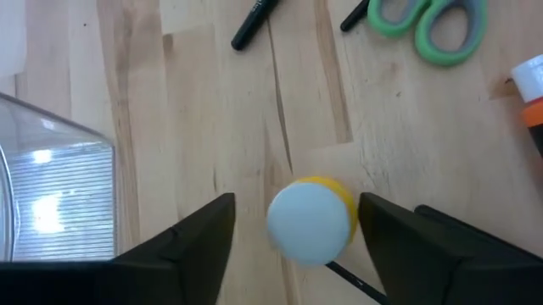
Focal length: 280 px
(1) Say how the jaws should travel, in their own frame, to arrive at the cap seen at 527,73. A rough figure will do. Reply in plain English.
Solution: In the gripper's frame, the offset from the fingertips to the cap seen at 527,73 is 5 in right, 2 in up and 2 in forward.
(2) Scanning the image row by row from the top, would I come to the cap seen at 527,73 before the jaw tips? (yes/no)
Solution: Yes.
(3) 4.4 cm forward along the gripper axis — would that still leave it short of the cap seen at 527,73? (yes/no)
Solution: yes
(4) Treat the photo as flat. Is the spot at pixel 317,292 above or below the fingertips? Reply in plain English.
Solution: In the photo, the spot at pixel 317,292 is below the fingertips.
